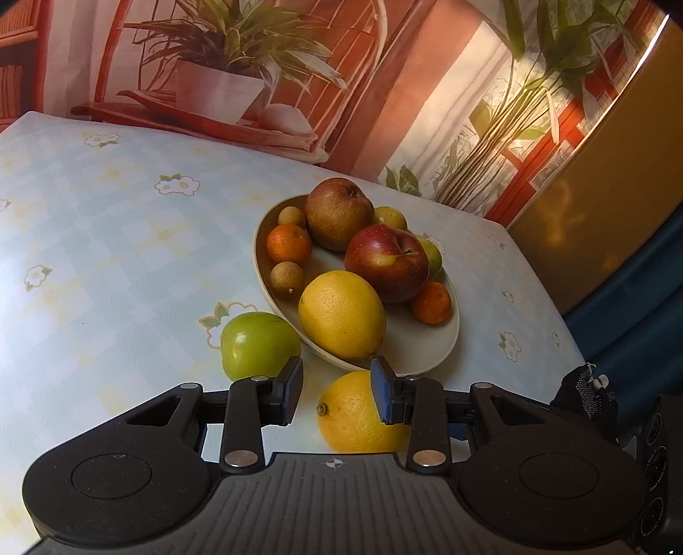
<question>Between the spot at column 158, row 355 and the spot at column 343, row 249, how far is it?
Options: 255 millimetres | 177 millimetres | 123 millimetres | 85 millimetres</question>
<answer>177 millimetres</answer>
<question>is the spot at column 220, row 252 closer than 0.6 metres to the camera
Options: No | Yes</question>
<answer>Yes</answer>
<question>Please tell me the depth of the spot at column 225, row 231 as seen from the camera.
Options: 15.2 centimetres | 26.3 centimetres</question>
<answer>26.3 centimetres</answer>
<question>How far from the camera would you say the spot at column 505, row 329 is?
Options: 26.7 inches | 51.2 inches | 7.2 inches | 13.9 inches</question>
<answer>13.9 inches</answer>
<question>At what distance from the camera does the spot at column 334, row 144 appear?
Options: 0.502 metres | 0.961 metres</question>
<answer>0.502 metres</answer>
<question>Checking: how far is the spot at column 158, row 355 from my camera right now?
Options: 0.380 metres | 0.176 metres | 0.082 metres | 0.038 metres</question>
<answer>0.176 metres</answer>
